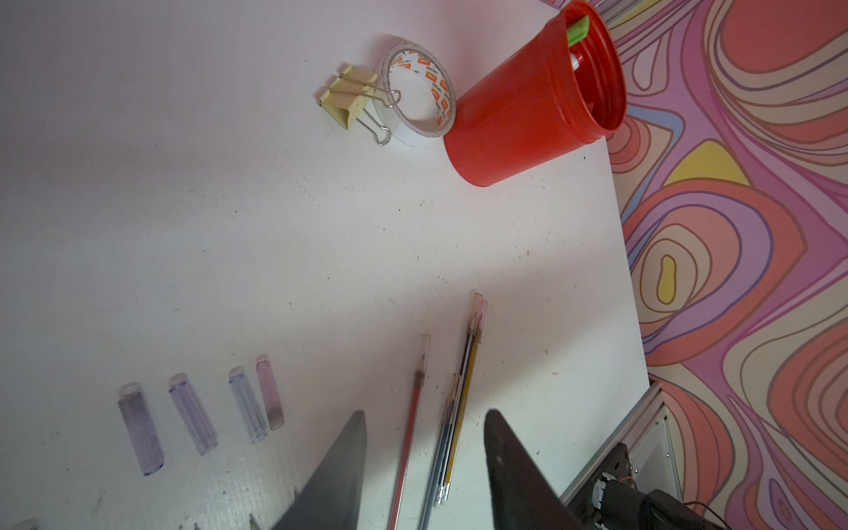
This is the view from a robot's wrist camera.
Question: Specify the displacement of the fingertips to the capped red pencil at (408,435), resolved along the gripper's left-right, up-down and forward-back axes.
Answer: Left: 16 millimeters / down: 183 millimeters / forward: 122 millimeters

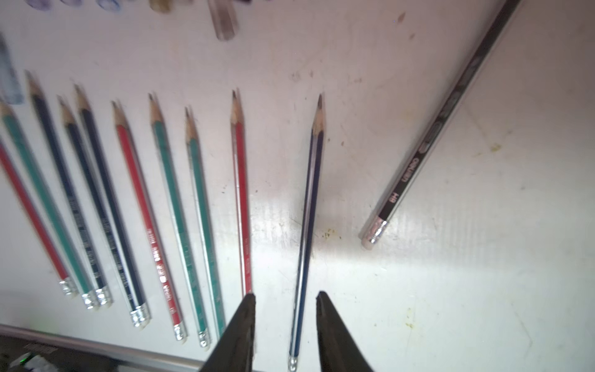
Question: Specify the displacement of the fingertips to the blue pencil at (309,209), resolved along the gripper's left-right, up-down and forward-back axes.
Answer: Right: 12 millimeters / up: 17 millimeters / forward: 48 millimeters

